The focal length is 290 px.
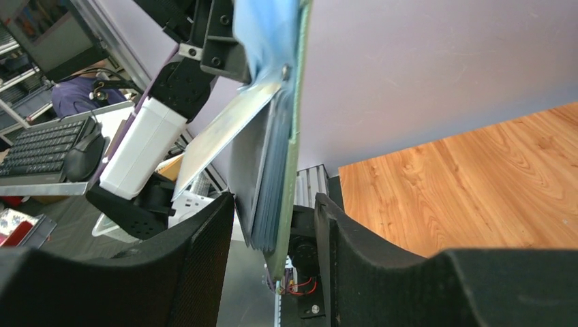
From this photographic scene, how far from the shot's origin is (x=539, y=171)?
556mm

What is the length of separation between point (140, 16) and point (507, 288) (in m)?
0.709

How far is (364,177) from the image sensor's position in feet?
2.388

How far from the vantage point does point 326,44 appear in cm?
62.5

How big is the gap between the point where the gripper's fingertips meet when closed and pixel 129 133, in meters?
0.287

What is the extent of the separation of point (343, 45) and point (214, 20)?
477 mm

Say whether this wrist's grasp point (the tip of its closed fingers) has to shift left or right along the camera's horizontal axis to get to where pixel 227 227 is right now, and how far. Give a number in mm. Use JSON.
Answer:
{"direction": "left", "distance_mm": 20}

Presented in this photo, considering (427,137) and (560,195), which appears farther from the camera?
(427,137)

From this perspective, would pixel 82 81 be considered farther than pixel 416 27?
Yes

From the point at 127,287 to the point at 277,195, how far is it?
2.69 inches

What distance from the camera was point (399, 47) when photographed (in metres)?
0.623

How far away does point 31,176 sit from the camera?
0.587 meters

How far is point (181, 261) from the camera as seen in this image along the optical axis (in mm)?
74

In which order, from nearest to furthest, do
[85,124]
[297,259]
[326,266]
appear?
[326,266]
[297,259]
[85,124]

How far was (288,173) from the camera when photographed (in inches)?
4.40

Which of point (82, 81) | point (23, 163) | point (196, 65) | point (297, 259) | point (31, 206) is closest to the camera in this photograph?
point (196, 65)

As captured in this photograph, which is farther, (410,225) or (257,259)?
(257,259)

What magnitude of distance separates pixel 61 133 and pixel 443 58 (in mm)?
825

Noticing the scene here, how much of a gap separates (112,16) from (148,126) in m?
0.394

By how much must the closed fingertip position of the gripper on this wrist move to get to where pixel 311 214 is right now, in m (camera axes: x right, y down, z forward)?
(0.050, 0.074, 0.371)

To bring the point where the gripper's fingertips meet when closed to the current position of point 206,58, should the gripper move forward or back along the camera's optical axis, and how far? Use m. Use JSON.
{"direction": "forward", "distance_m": 0.061}

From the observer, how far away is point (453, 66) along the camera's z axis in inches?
25.31

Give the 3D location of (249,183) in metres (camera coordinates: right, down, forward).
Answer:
(-0.016, 0.009, 0.126)

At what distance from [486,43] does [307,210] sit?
517 millimetres

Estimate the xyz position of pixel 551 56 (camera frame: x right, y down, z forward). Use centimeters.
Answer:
(56.9, -22.5, 62.4)

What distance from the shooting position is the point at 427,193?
24.35 inches

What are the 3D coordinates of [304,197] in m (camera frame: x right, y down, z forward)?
(0.046, 0.093, 0.754)
